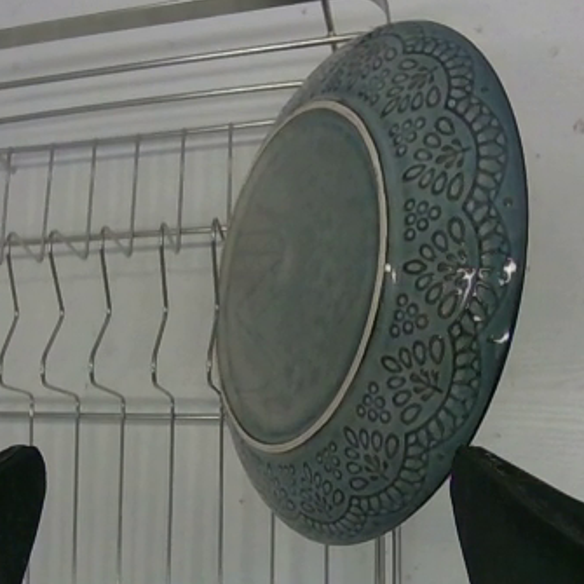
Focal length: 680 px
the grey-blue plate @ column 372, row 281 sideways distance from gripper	39 mm to the right
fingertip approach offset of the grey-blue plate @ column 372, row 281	87 mm
